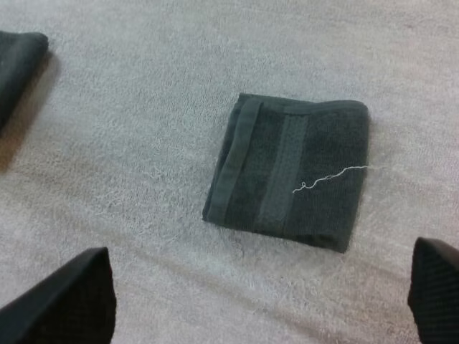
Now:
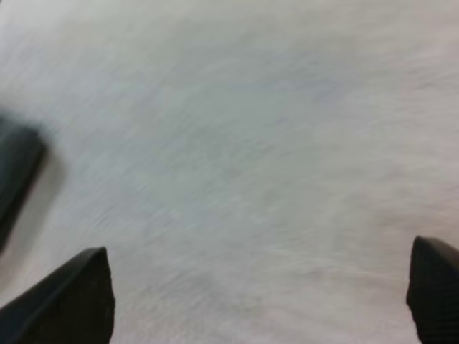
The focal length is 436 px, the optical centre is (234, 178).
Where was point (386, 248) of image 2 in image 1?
[376, 150]
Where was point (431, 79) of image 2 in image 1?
[420, 24]
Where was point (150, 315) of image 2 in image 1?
[166, 201]
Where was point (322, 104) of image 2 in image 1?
[330, 37]
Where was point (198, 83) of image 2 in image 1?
[218, 11]
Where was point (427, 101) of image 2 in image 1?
[416, 40]
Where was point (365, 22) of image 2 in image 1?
out of view
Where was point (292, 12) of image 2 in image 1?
out of view
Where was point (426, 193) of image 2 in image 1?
[411, 110]
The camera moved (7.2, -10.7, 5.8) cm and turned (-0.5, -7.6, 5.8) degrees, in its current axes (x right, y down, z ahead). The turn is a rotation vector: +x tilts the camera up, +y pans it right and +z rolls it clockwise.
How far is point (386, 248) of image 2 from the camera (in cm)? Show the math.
In image 1: (376, 150)
Lens distortion: small
Without the rotation = (376, 150) rotated by (0.5, 7.6, -5.8) degrees = (439, 127)
Disparity in y = 127 - 248 = -121 px
Pixels from centre = 127 - 178 = -51 px
Depth = (focal length * move down - pixels from centre * move ahead) / disparity = (436 * (-10.7) - (-51) * 5.8) / (-121) = (-4665.2 - (-295.8)) / (-121) = -4369.4 / (-121) = 36.1 cm
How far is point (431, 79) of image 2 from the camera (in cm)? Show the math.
In image 1: (420, 24)
Lens distortion: small
Without the rotation = (420, 24) rotated by (0.5, 7.6, -5.8) degrees = (475, -13)
Disparity in y = -13 - 79 = -92 px
Pixels from centre = -13 - 178 = -191 px
Depth = (focal length * move down - pixels from centre * move ahead) / disparity = (436 * (-10.7) - (-191) * 5.8) / (-92) = (-4665.2 - (-1107.8)) / (-92) = -3557.4 / (-92) = 38.7 cm
